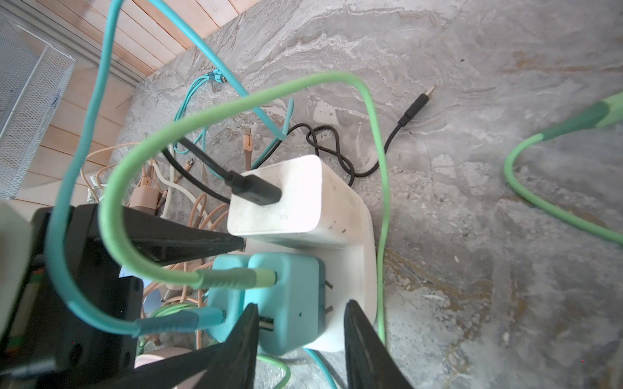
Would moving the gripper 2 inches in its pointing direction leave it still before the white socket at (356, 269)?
No
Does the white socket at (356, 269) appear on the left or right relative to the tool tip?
Right
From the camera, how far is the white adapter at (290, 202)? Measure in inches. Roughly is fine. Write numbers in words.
Four inches
